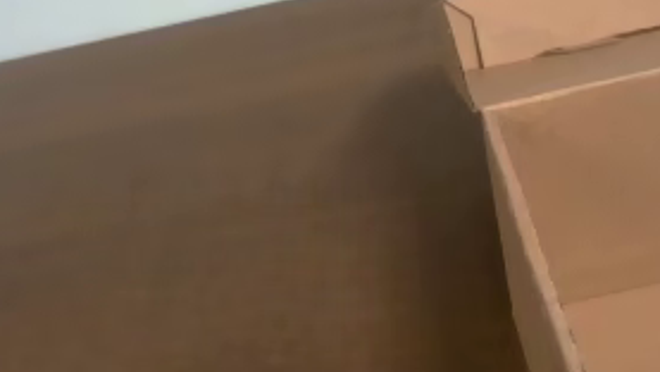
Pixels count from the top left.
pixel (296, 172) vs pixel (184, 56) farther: Pixel (184, 56).
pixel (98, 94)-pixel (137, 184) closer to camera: Pixel (137, 184).
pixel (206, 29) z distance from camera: 61 centimeters.
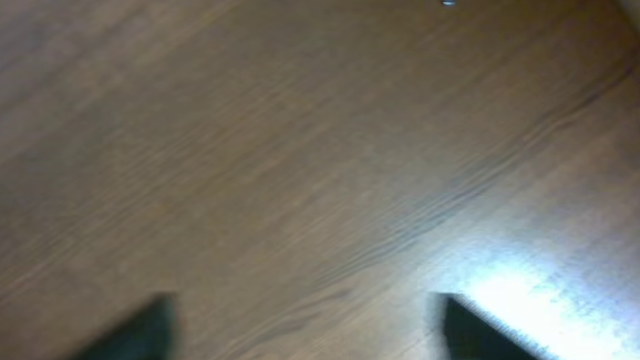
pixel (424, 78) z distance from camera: 33 centimeters.
